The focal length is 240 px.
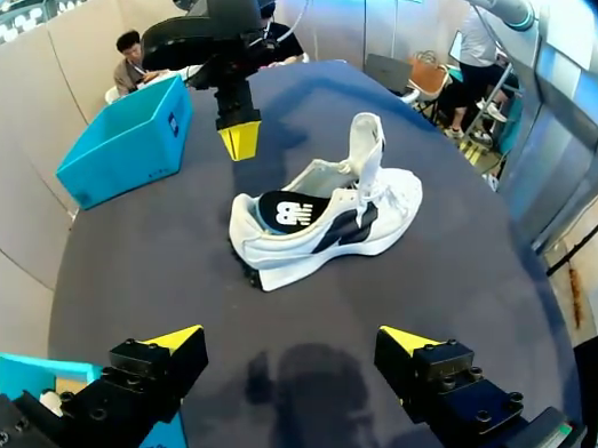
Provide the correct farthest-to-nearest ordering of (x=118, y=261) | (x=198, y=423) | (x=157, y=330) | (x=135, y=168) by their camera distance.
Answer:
(x=135, y=168)
(x=118, y=261)
(x=157, y=330)
(x=198, y=423)

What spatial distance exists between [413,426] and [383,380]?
0.253 feet

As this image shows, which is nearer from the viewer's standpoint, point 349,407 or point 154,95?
point 349,407

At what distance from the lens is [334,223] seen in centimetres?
25.5

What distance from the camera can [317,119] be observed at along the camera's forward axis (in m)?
0.561

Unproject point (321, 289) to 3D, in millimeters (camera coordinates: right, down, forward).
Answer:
(29, 83, 299)

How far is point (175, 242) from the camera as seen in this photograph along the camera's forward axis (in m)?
0.357

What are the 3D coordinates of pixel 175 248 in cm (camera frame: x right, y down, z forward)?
(-19.7, 3.7, 35.1)

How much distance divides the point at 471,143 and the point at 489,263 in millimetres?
2275

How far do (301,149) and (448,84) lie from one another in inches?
75.83

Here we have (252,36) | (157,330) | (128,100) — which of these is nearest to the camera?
(252,36)

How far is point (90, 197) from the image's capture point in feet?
1.372

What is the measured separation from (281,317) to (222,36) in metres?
0.306

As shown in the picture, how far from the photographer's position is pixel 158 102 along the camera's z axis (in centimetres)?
62.1

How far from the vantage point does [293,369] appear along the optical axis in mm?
239

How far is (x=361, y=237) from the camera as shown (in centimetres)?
28.0

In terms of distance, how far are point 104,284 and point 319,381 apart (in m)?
0.382

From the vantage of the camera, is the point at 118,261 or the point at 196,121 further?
the point at 196,121

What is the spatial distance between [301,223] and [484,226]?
33.7cm

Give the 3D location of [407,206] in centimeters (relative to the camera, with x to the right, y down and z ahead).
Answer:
(14.0, -2.4, 28.9)

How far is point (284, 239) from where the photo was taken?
0.250 m

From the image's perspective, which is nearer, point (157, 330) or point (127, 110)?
point (157, 330)

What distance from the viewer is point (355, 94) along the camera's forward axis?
0.661 metres
